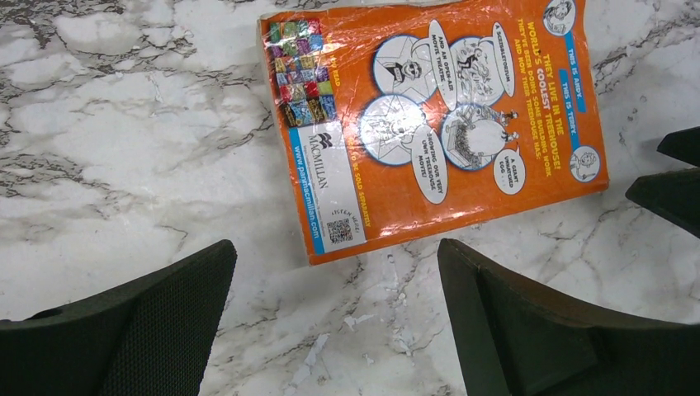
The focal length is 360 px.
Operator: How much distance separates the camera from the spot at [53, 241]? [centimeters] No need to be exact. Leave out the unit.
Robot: 19
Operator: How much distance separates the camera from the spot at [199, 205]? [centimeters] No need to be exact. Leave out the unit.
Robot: 20
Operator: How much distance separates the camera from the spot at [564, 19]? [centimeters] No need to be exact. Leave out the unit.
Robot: 22
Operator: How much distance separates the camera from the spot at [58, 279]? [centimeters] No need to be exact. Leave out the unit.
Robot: 19
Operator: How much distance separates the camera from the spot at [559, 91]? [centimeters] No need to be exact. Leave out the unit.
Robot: 22
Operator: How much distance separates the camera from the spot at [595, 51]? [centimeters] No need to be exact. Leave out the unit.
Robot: 25
